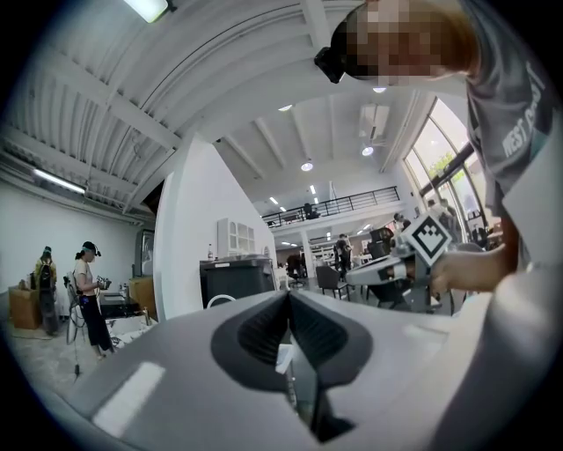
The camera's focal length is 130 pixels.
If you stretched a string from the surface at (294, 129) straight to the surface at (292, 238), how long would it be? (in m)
5.18 meters.
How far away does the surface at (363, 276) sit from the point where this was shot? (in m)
0.21 meters.
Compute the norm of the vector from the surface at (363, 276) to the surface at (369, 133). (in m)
5.80 meters.
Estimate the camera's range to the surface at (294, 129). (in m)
5.02 meters.
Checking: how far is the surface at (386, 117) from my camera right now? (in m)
3.34 meters.
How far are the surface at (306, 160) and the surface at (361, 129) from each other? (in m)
3.12 meters.
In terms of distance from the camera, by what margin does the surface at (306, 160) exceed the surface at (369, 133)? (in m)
2.77 meters.
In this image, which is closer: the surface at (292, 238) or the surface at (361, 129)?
The surface at (361, 129).
